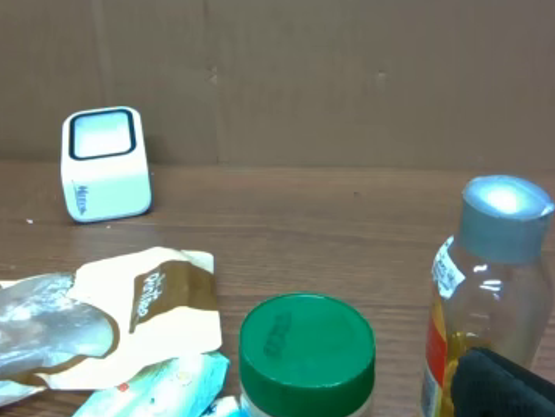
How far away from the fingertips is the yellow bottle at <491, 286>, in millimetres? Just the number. 153
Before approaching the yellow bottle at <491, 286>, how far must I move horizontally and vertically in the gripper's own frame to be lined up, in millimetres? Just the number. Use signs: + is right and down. (+110, +48)
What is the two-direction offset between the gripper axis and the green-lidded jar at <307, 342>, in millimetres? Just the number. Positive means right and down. (+45, +98)
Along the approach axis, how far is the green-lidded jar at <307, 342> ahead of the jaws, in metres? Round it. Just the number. 0.12
